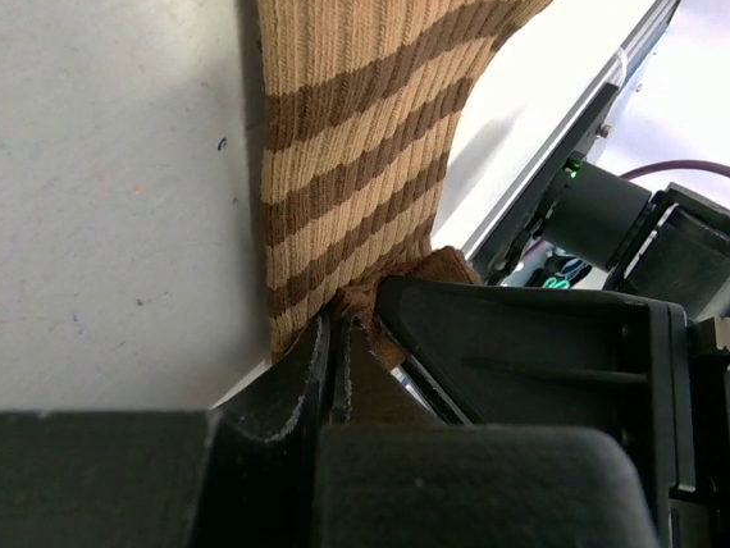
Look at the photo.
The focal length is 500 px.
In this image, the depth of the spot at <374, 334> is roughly 15.7 centimetres.
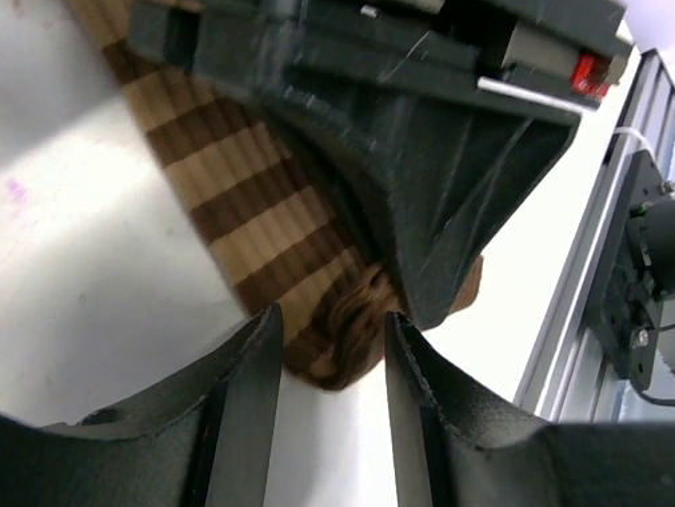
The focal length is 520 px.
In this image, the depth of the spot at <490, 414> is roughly 7.6 centimetres.
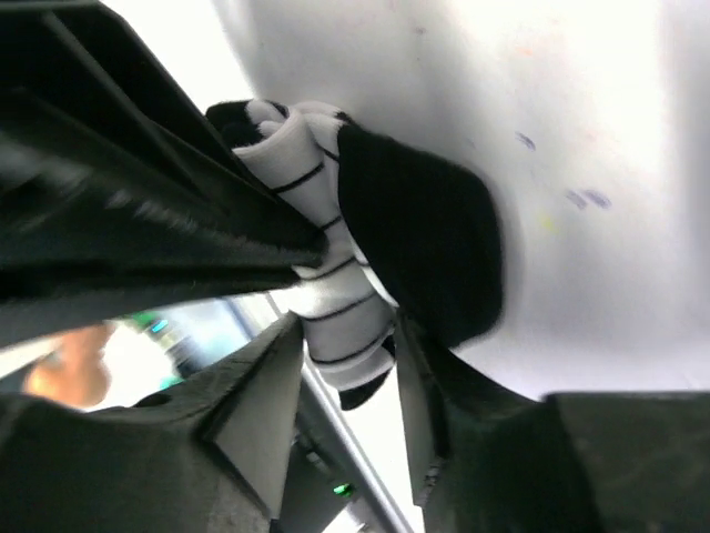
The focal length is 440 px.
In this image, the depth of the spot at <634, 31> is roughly 6.3 centimetres.
